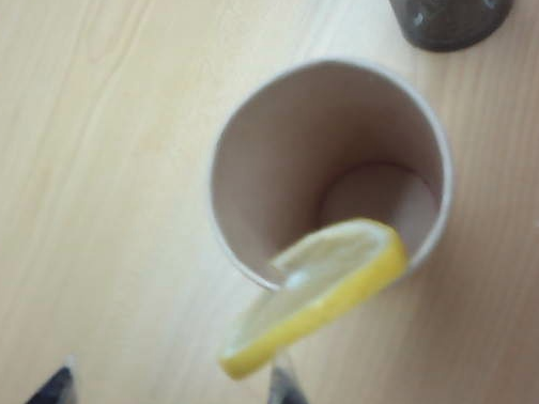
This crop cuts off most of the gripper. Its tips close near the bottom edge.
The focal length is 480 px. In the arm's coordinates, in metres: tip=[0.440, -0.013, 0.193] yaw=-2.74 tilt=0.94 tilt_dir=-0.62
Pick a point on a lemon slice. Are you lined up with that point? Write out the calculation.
Lemon slice: at (343, 262)
Spot straight below the gripper: (252, 375)
Error right in the picture ≈ 0.018 m
Error up in the picture ≈ 0.029 m
Picture right, in the arm's axes = (cos(yaw), sin(yaw)) = (cos(-2.74), sin(-2.74)) = (-0.920, -0.391)
Picture up, in the arm's axes = (-sin(yaw), cos(yaw)) = (0.391, -0.920)
Move = error right × picture right + error up × picture up = 0.018 × (-0.920, -0.391) + 0.029 × (0.391, -0.920) = (-0.005, -0.034) m
Goal = tip + move = (0.440, -0.013) + (-0.005, -0.034) = (0.435, -0.047) m
Distance to move = √((-0.005)² + (-0.034)²) = 0.034 m
Lined up (within 0.02 m)? 0.034 ≥ 0.02, so no
